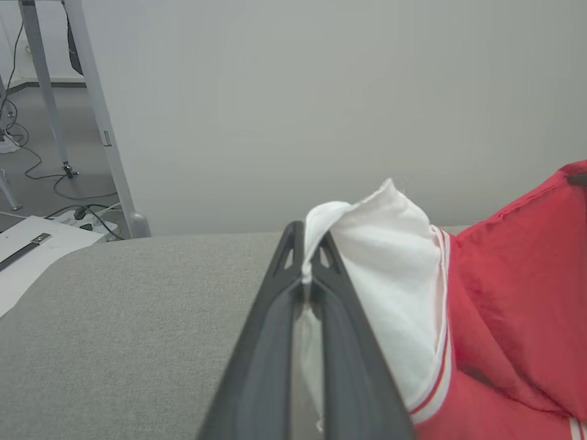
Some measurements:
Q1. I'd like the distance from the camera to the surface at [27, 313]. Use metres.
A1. 0.353 metres

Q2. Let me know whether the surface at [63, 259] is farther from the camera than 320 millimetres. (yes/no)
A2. yes

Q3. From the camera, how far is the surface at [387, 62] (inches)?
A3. 21.0 inches

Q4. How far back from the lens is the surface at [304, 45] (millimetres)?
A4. 510 millimetres

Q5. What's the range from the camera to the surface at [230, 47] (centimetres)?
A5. 50.6 centimetres

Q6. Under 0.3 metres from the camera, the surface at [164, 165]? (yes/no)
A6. no

